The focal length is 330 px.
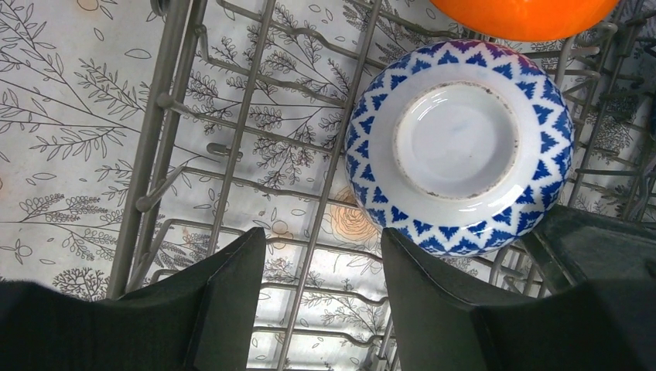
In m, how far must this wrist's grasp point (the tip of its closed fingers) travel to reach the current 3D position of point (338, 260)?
0.074

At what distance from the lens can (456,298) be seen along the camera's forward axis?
69 millimetres

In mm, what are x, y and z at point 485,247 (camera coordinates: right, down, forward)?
(71, 27, 150)

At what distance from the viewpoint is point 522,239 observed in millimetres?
175

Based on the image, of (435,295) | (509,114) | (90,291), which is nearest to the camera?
(435,295)

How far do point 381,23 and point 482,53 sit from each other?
0.258 feet

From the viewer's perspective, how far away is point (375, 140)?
15.0 cm

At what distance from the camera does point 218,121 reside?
0.571ft

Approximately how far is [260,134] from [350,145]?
0.170 feet

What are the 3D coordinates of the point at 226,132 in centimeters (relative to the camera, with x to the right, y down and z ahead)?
(-5.7, -3.1, 18.3)

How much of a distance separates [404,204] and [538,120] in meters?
0.063

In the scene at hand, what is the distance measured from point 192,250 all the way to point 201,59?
0.105 meters

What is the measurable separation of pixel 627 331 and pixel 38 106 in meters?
0.216

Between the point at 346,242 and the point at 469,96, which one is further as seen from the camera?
the point at 346,242

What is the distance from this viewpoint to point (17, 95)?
0.154 meters

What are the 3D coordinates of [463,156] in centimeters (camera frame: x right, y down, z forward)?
(5.3, -1.3, 13.2)

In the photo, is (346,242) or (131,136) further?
(346,242)

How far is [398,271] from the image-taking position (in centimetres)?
11.6

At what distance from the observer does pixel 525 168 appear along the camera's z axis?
13.1 centimetres

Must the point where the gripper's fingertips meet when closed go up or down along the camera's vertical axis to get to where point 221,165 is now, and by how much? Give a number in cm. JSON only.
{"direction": "up", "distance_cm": 3.2}

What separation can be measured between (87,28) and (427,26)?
18.6 cm

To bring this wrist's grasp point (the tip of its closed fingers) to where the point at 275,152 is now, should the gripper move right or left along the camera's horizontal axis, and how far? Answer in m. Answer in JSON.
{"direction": "left", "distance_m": 0.030}

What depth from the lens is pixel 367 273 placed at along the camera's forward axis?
0.740ft

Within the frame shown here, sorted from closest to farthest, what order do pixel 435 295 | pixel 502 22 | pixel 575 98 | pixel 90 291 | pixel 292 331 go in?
pixel 435 295, pixel 502 22, pixel 90 291, pixel 292 331, pixel 575 98

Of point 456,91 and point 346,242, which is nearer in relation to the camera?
point 456,91

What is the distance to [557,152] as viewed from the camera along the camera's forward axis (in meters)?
0.134

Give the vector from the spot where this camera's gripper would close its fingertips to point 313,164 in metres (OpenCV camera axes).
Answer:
(-0.007, -0.034, 0.052)
